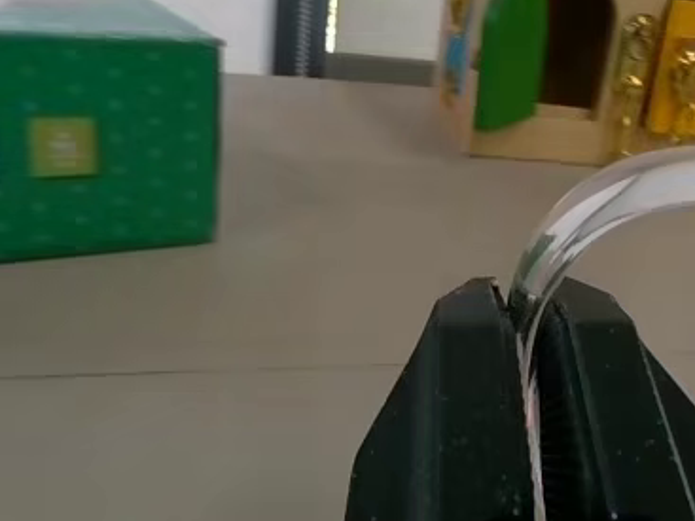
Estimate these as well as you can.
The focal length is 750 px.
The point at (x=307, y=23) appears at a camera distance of 0.71 meters.
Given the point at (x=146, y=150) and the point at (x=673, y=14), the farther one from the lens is the point at (x=673, y=14).
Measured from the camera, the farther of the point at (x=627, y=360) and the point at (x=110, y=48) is the point at (x=110, y=48).
